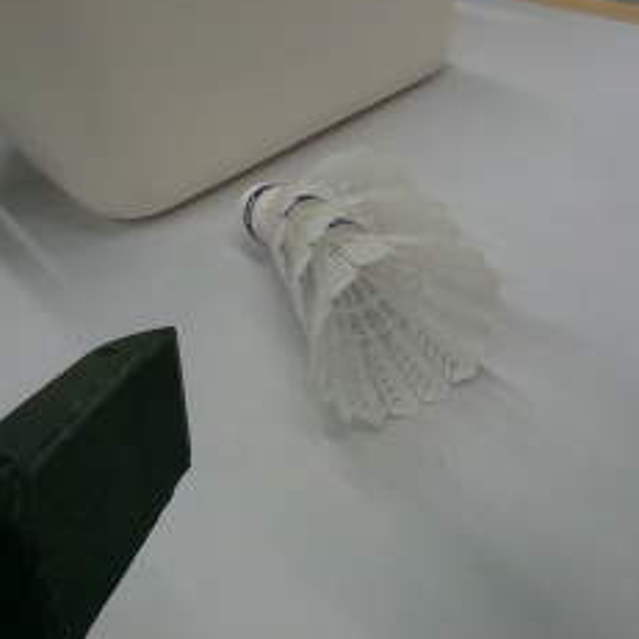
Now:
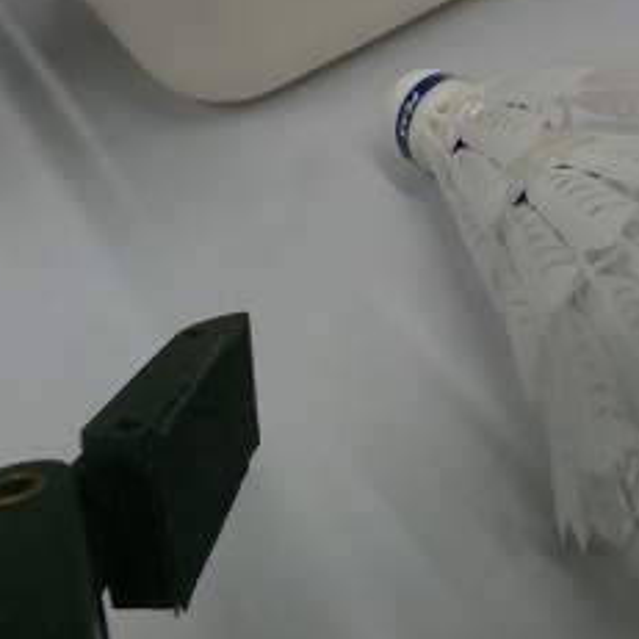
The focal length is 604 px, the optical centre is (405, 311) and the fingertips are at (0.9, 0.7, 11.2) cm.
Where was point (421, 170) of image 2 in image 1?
[262, 243]
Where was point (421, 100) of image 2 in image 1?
[257, 200]
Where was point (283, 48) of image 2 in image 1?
[174, 180]
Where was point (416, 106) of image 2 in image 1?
[254, 204]
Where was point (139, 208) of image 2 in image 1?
[72, 288]
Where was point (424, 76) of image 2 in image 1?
[259, 186]
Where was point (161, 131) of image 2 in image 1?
[88, 241]
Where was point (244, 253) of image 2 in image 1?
[146, 307]
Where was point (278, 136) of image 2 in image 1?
[171, 238]
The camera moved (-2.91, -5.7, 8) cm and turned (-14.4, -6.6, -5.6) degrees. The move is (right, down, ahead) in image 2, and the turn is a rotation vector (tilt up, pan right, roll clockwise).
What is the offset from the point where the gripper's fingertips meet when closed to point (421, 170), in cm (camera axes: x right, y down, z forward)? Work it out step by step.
Match in image 1: (262, 243)
Lens distortion: small
With the camera's turn undone = (262, 243) rotated by (14.4, 6.6, 5.6) degrees = (342, 73)
Shift in y = 73 − 170 = -97 px
Pixels from centre = 73 − 311 = -238 px
Depth = (focal length × move down − pixels from centre × move ahead) ÷ shift = (604 × (-5.7) − (-238) × 8) ÷ (-97) = (-3442.8 − (-1904)) ÷ (-97) = -1538.8 ÷ (-97) = 15.9 cm
Right of the camera = (x − centre x) × depth ÷ focal length = (421 − 405) × 15.9 ÷ 604 = 0.4 cm
Down from the camera = (y − centre y) × depth ÷ focal length = (170 − 311) × 15.9 ÷ 604 = -3.7 cm
Offset = (right, down, depth) − fingertips = (0.4, -3.7, 15.9) − (0.9, 0.7, 11.2) = (-0.5, -4.4, 4.7) cm
Between the fingers? no
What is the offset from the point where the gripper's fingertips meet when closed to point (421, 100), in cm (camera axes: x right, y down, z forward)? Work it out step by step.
Match in image 1: (257, 200)
Lens distortion: small
With the camera's turn undone = (257, 200) rotated by (14.4, 6.6, 5.6) degrees = (340, 24)
Shift in x = 340 − 421 = -81 px
Pixels from centre = 340 − 405 = -65 px
Depth = (focal length × move right − pixels from centre × move ahead) ÷ shift = (604 × (-2.91) − (-65) × 8) ÷ (-81) = (-1757.64 − (-520)) ÷ (-81) = -1237.64 ÷ (-81) = 15.3 cm
Right of the camera = (x − centre x) × depth ÷ focal length = (421 − 405) × 15.3 ÷ 604 = 0.4 cm
Down from the camera = (y − centre y) × depth ÷ focal length = (100 − 311) × 15.3 ÷ 604 = -5.3 cm
Offset = (right, down, depth) − fingertips = (0.4, -5.3, 15.3) − (0.9, 0.7, 11.2) = (-0.5, -6.0, 4.1) cm
Between the fingers? no
